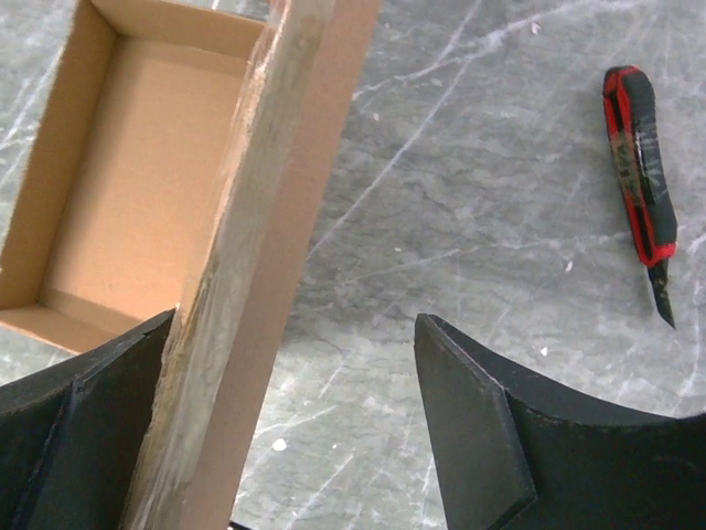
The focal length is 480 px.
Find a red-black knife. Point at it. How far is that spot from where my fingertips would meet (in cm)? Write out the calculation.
Where the fingertips would meet: pixel (299, 323), depth ≈ 14.9 cm
Red-black knife: pixel (640, 166), depth ≈ 33.1 cm
Ahead = object depth − fingertip depth = 33.1 − 14.9 = 18.2 cm
Right of the fingertips ≈ 23.1 cm
Down from the fingertips ≈ -8.6 cm
Total distance = √(ahead² + right² + down²) = √(18.2² + 23.1² + (-8.6)²) = 30.6 cm
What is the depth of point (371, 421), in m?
0.375
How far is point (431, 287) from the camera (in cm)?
37.4
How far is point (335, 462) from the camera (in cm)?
37.7
